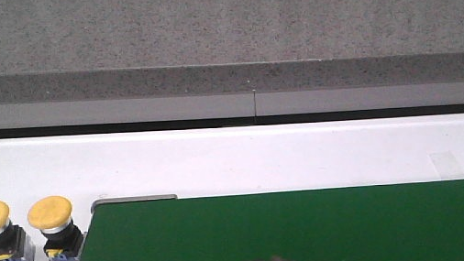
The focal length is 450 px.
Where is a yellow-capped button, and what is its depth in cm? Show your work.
Location: (49, 212)
Edges: (28, 212), (71, 212)
Apparent span = 71 - 28 = 43 px
Physical span ≈ 3.7 cm
Distance from the camera = focal length * physical span / apparent span = 450 * 3.7 / 43 = 38.7 cm
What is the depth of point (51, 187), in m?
0.534
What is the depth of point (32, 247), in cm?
46.5
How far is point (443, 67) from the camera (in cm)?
55.0
